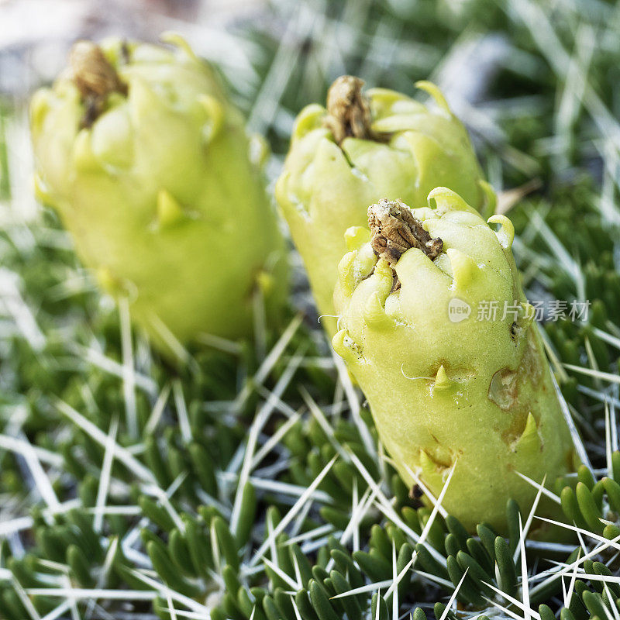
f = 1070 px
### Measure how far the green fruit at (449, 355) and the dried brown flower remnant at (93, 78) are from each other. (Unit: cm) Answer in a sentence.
The distance from the green fruit at (449, 355) to the dried brown flower remnant at (93, 78) is 7.7 cm.

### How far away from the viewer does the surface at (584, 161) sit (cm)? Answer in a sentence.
The z-distance from the camera to the surface at (584, 161) is 21.4 cm.

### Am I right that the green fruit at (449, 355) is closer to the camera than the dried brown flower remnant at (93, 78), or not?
Yep

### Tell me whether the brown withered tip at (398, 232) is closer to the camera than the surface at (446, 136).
Yep

